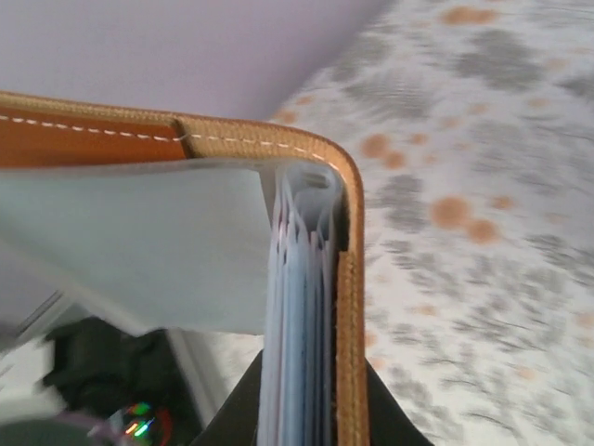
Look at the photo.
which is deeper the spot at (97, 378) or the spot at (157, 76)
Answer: The spot at (157, 76), I'd say.
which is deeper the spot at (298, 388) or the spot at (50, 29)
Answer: The spot at (50, 29), I'd say.
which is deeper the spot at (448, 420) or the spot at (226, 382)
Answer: The spot at (226, 382), I'd say.
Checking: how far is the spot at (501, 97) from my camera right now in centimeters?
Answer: About 47 cm from the camera.
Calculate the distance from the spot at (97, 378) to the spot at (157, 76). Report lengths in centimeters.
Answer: Just about 41 cm.
